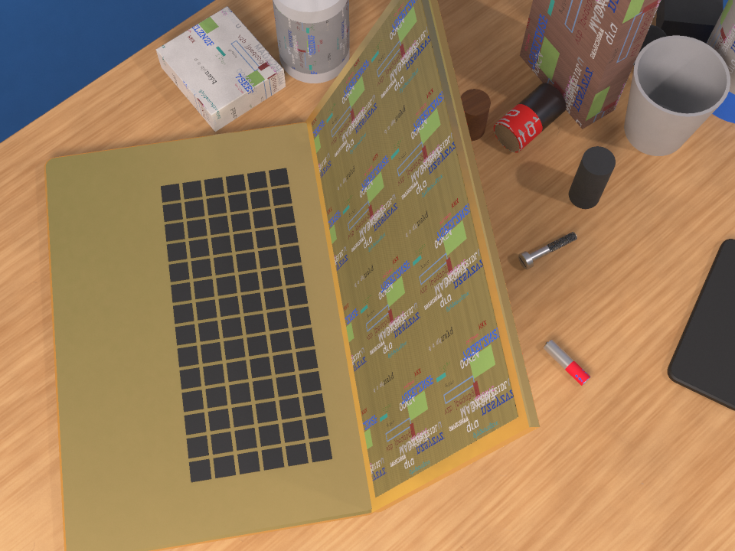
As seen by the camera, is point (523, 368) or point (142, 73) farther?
point (142, 73)

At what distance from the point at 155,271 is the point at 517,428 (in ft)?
1.229

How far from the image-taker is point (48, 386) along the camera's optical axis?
0.842 meters

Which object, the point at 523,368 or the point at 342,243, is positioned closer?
the point at 523,368

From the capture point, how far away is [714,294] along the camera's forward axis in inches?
34.22

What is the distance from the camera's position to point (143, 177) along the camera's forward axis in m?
0.905

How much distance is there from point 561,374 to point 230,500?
0.286m

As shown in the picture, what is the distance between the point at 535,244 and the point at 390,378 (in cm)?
20.6

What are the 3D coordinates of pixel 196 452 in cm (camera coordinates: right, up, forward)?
(-13.4, -13.9, 80.8)

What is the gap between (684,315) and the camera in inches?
34.26

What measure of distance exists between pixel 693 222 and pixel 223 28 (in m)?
0.457

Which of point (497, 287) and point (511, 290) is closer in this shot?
point (497, 287)

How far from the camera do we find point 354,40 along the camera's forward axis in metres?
0.978

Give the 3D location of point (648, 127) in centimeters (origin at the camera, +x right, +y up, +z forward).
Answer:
(24.1, 12.7, 88.7)

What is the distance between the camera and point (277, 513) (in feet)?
2.596

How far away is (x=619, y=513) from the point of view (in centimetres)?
80.5

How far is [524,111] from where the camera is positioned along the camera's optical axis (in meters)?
0.910
